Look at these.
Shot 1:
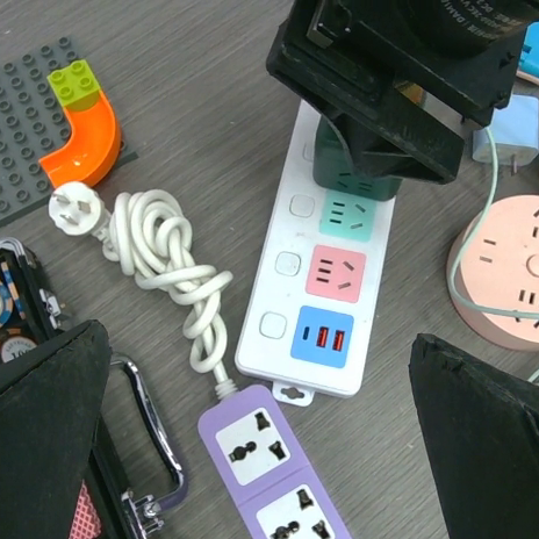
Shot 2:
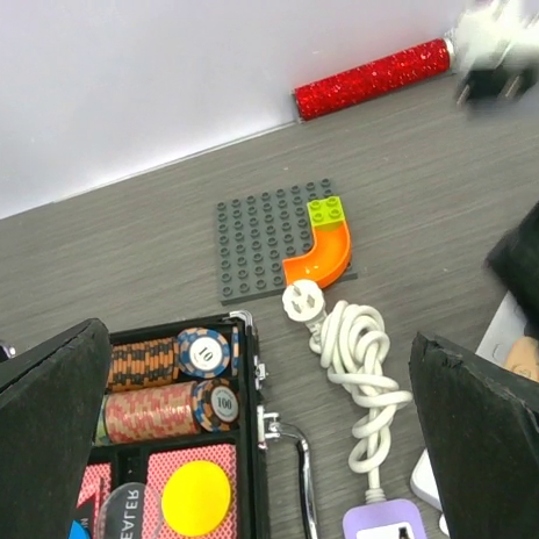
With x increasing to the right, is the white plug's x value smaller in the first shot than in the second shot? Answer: Yes
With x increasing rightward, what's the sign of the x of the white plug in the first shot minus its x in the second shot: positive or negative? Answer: Negative
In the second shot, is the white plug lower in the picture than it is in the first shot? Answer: Yes
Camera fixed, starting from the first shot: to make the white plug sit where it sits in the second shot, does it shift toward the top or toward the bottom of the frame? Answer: Toward the bottom
